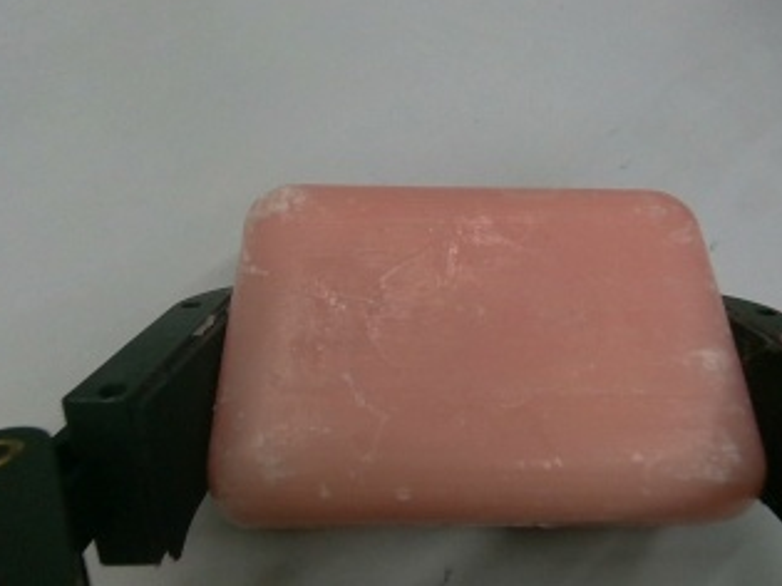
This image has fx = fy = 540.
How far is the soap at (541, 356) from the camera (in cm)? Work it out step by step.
Real span: about 7.0 cm
Opposite edges: (224, 356), (736, 356)
Span in the image = 736 - 224 = 512 px
Distance = focal length * real span / span in the image = 540 * 7.0 / 512 = 7.4 cm
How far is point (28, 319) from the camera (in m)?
0.11
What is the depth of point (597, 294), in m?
0.08
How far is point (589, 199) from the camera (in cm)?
8.5
